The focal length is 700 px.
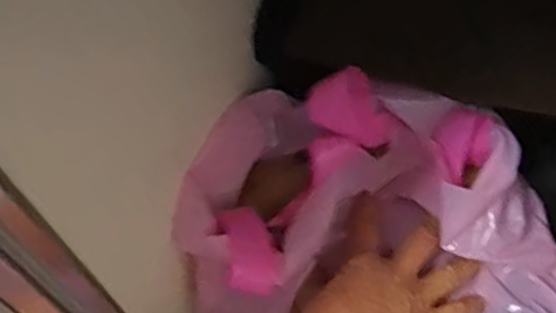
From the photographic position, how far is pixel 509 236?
0.438 m

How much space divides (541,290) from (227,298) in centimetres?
22.0

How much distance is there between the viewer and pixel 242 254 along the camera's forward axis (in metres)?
0.431

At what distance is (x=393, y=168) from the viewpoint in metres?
0.500

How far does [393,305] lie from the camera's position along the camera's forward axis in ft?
1.379

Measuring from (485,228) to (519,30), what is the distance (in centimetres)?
22.6

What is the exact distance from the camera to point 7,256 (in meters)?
0.290

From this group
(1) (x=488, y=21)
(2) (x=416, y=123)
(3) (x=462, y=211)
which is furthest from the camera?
(1) (x=488, y=21)

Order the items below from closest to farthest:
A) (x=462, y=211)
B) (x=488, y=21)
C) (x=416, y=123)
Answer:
1. (x=462, y=211)
2. (x=416, y=123)
3. (x=488, y=21)

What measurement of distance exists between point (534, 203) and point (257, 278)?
20.1 cm

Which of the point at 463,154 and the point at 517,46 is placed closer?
the point at 463,154

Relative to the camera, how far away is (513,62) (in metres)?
0.589

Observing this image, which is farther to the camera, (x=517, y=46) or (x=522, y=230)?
(x=517, y=46)

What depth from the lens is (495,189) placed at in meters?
0.418

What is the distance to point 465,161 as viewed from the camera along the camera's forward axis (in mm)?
450

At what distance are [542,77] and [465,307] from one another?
9.41 inches

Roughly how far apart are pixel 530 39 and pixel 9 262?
45.9 cm

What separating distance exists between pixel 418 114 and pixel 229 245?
15.4cm

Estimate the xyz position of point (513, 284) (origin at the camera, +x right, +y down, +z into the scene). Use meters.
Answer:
(0.169, 0.092, 0.486)

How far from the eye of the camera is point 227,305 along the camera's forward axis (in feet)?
1.552

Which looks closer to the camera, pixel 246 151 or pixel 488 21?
pixel 246 151

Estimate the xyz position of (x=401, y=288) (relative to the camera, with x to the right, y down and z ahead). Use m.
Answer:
(0.078, 0.084, 0.433)

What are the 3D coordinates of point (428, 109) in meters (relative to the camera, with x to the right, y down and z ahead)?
(0.101, -0.031, 0.462)
